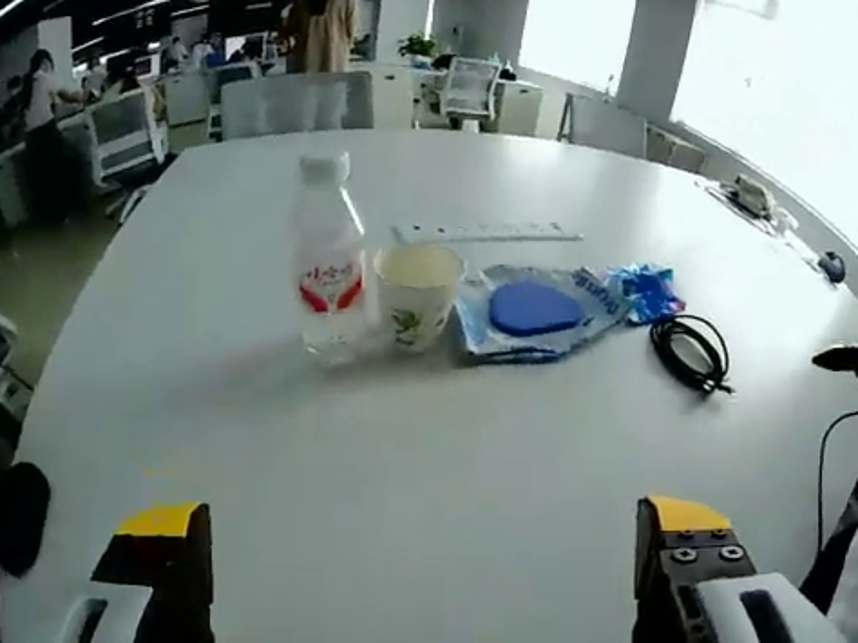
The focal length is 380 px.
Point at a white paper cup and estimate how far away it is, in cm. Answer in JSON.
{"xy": [409, 297], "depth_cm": 29.1}
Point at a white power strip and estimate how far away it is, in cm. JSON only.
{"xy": [409, 234], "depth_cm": 49.3}
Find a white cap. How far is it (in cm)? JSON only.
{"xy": [317, 169], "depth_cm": 21.2}
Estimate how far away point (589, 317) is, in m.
0.390
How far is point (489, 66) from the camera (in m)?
2.638
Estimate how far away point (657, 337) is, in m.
0.383
